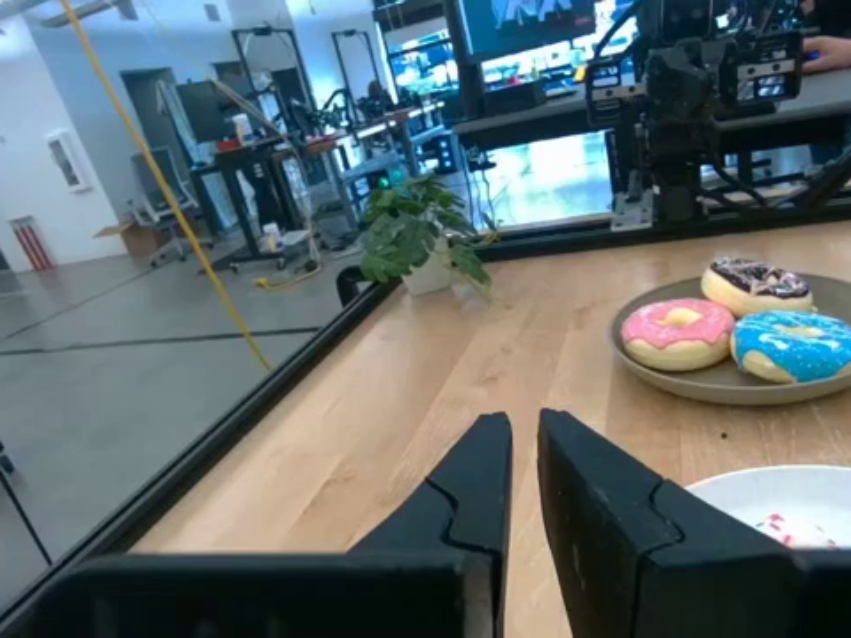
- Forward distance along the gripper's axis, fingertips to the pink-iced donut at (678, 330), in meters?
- 0.301 m
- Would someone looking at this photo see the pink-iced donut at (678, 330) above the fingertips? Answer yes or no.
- yes
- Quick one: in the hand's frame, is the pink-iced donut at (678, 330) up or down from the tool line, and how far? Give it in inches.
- 3.7 in down
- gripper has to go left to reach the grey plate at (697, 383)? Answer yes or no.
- no
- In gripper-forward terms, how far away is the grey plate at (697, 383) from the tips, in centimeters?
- 23.8 cm
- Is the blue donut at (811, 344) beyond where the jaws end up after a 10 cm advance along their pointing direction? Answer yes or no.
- yes
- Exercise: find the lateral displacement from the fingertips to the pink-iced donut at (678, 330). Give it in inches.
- 5.8 in right
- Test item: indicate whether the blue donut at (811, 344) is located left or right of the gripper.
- right
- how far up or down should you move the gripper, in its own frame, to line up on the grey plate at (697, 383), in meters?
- 0.106 m down
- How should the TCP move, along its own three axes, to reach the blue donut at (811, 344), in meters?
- 0.209 m right, then 0.080 m down, then 0.239 m forward
